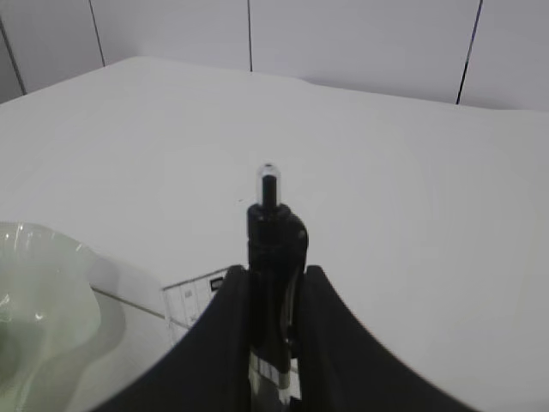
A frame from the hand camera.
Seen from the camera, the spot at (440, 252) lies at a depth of 39 centimetres.
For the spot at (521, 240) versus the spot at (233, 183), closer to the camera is the spot at (521, 240).
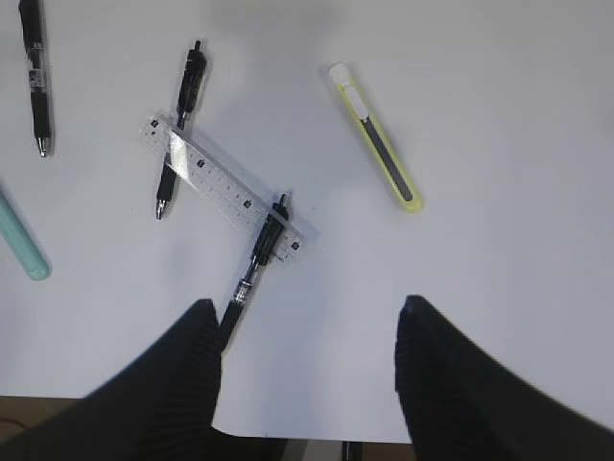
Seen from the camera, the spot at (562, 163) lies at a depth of 35 centimetres.
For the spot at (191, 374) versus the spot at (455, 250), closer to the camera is the spot at (191, 374).
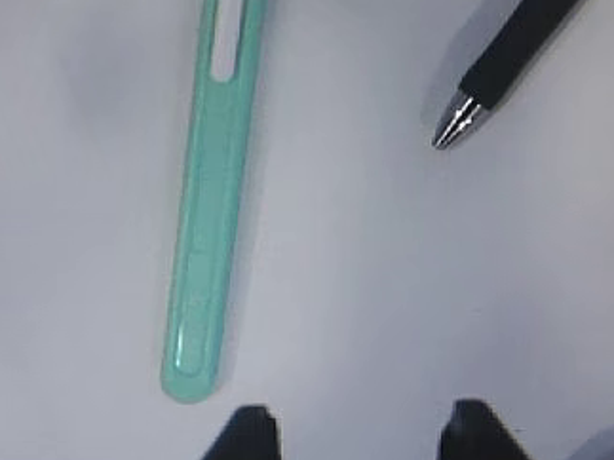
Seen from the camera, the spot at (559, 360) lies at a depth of 26 centimetres.
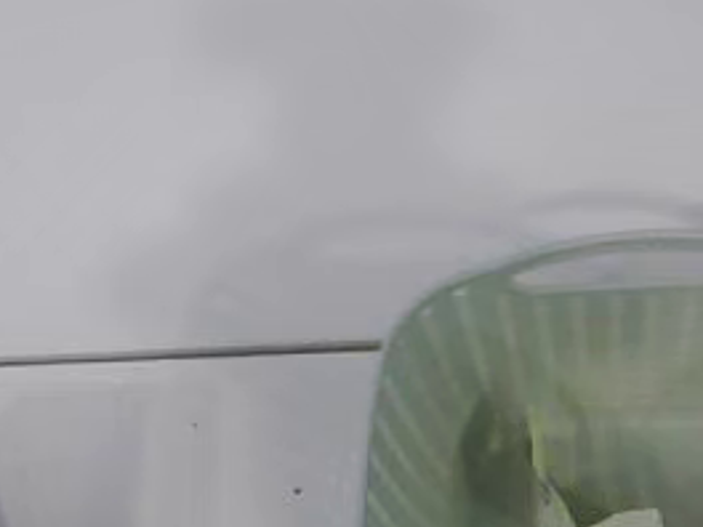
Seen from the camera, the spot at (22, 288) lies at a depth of 50 centimetres.
